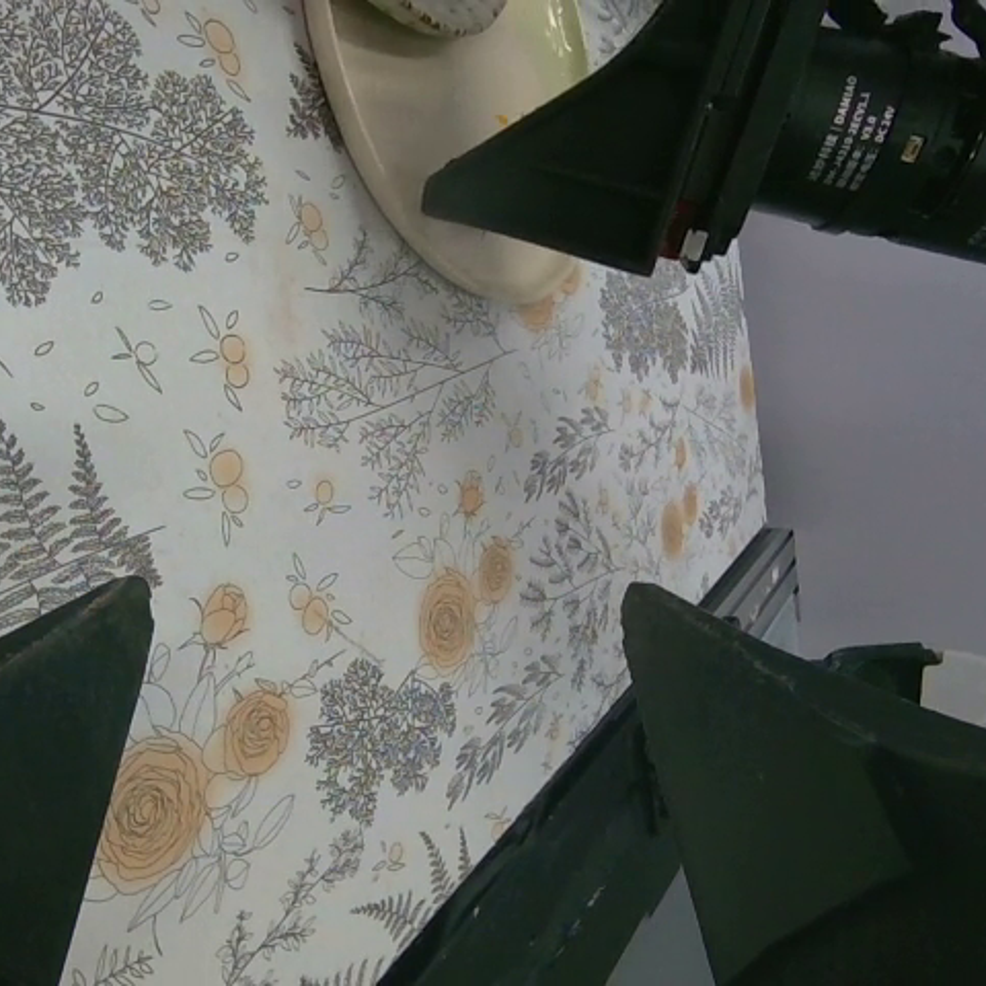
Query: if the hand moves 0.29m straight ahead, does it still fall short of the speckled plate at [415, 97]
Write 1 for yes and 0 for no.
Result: 0
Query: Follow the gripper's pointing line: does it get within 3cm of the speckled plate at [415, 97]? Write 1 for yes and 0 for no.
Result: 1
